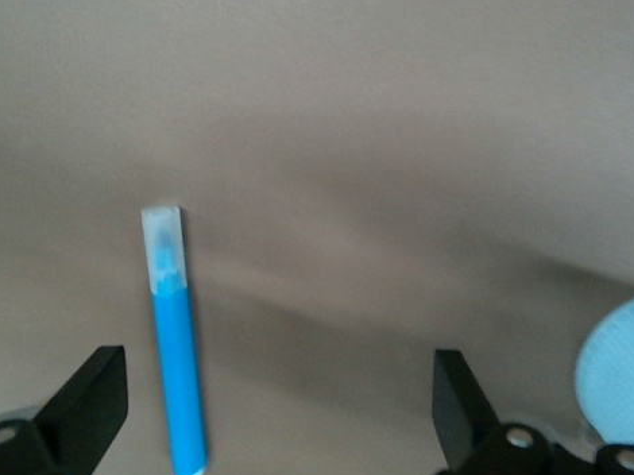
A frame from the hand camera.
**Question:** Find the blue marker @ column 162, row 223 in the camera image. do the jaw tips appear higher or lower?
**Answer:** lower

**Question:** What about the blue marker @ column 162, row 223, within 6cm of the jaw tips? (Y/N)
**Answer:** N

